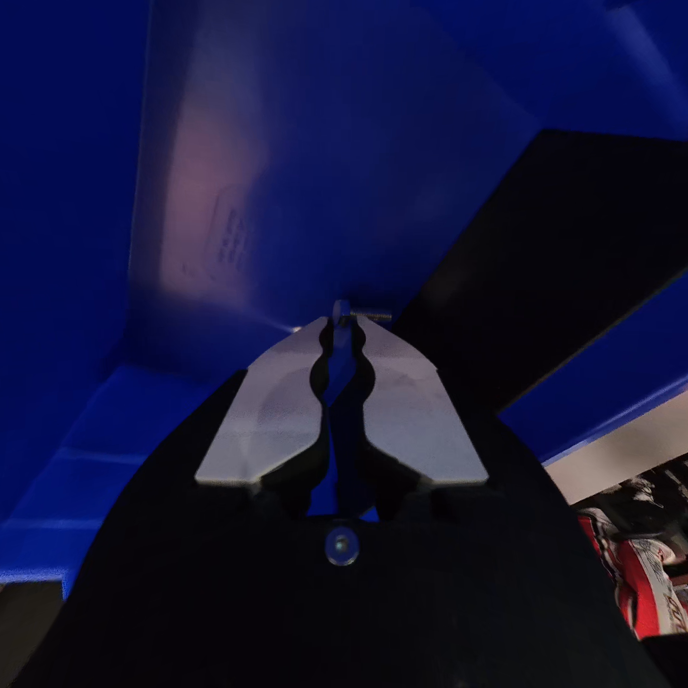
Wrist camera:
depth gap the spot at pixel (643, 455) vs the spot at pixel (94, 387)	225 mm
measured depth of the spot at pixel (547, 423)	204 mm
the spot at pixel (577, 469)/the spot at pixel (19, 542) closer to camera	the spot at pixel (19, 542)
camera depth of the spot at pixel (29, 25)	52 mm
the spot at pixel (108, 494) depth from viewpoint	121 mm
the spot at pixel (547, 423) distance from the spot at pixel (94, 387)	274 mm
